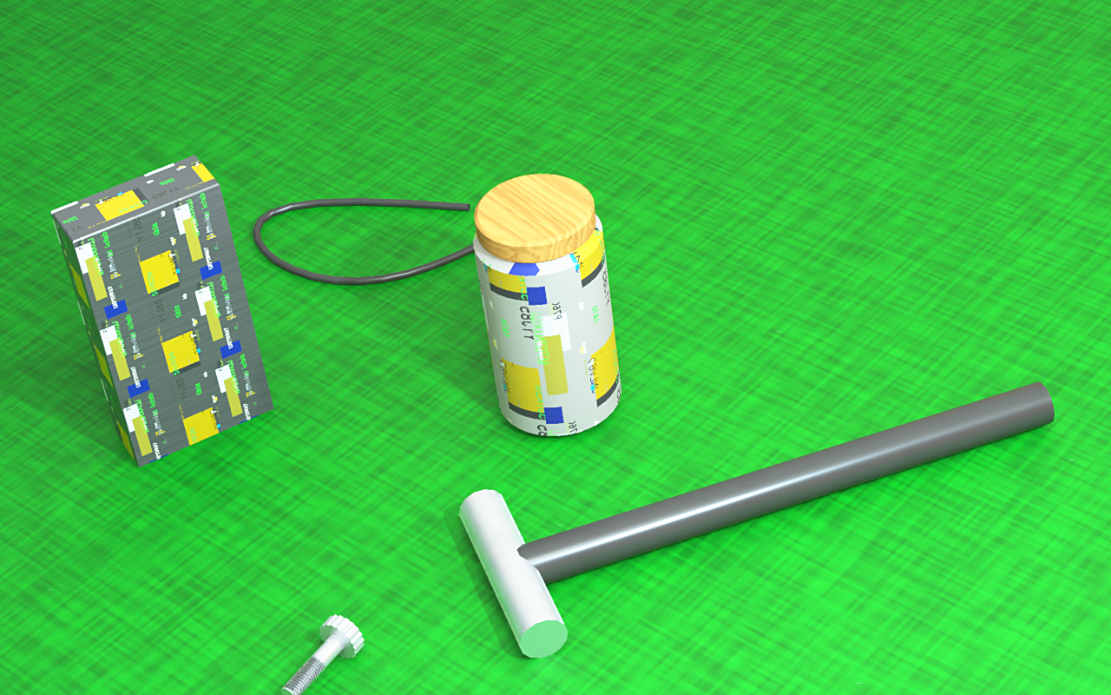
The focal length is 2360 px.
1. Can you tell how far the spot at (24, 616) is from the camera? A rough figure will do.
1.3 meters
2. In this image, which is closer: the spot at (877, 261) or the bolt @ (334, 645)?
the bolt @ (334, 645)
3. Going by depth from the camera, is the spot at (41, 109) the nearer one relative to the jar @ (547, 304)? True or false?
false
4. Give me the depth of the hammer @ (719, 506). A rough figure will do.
1.3 meters
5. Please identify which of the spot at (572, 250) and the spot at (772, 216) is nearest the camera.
the spot at (572, 250)
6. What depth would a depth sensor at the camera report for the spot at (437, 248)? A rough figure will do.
1.5 meters
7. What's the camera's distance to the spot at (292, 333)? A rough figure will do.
1.5 meters
